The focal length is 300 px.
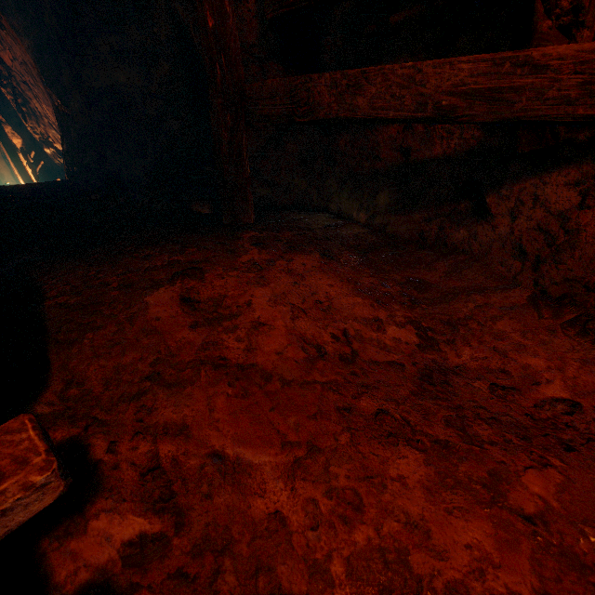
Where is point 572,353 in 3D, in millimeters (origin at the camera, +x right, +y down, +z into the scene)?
(1041, 213, 1127)

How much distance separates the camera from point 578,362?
110 cm

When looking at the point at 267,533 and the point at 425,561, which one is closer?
the point at 425,561

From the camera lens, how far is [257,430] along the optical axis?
1.00m

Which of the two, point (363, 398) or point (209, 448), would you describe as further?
point (363, 398)

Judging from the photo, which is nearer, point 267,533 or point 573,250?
point 267,533

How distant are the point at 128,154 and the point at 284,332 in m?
4.32

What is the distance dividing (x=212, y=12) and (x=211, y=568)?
2589mm

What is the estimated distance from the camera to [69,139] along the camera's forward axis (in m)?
4.76

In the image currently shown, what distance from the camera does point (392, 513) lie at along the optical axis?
0.76 m

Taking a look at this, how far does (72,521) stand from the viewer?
77cm

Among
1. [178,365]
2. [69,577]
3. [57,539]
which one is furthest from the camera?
[178,365]

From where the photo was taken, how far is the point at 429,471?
0.82 m

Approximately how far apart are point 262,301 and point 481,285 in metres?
1.12

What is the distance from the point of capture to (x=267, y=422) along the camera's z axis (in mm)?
1003

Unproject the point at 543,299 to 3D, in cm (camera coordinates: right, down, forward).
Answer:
(111, 1, 134)

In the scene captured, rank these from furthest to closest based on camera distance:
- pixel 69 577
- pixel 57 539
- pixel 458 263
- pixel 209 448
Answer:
pixel 458 263, pixel 209 448, pixel 57 539, pixel 69 577

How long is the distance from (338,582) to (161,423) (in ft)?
2.29

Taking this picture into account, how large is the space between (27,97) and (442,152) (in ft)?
28.0

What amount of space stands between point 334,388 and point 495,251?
116 centimetres

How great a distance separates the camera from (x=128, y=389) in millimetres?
1158

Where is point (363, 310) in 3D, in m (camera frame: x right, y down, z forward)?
(0.34, 0.06, 1.51)

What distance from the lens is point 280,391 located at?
1094 mm
